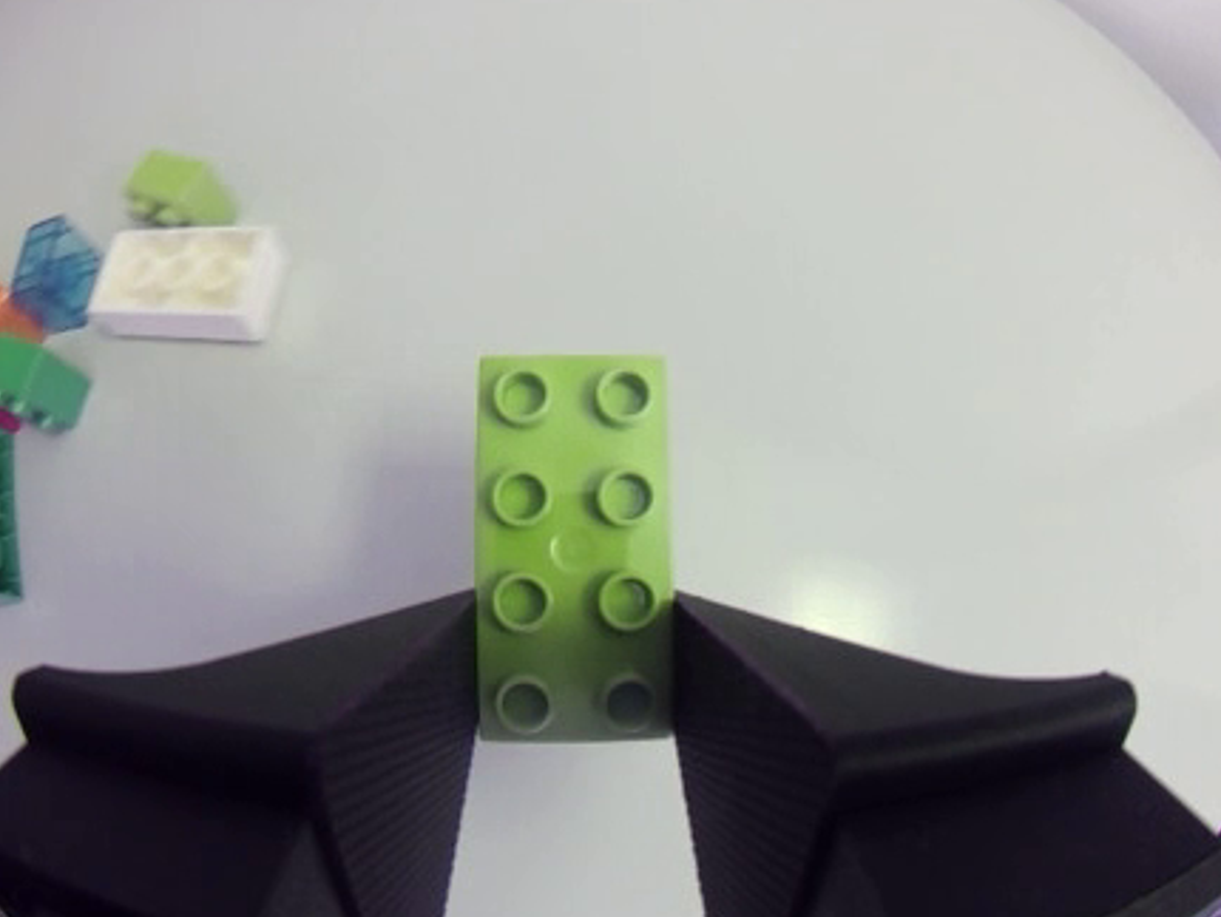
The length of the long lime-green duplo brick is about 6.3 cm.
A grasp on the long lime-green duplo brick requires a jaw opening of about 3.1 cm.
